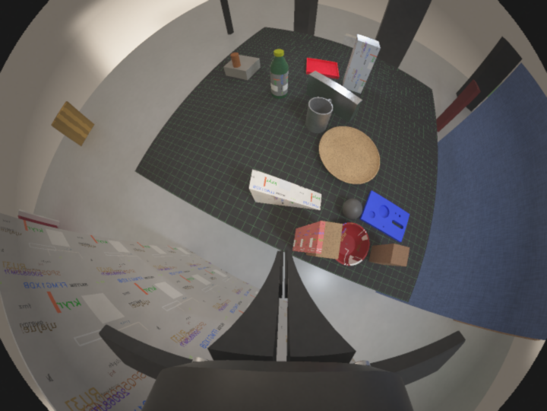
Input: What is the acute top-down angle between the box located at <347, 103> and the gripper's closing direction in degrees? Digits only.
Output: 43
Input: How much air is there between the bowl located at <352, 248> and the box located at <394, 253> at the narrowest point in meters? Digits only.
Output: 0.03
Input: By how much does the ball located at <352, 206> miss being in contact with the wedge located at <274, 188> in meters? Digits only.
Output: 0.06
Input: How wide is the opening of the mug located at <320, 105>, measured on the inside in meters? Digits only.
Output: 0.07
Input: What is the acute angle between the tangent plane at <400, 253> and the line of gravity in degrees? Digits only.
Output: 90
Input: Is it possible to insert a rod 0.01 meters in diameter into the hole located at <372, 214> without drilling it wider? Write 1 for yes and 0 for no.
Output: 1
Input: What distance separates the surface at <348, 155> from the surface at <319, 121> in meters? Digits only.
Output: 0.14
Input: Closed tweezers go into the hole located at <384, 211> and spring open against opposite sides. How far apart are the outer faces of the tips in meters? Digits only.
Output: 0.04
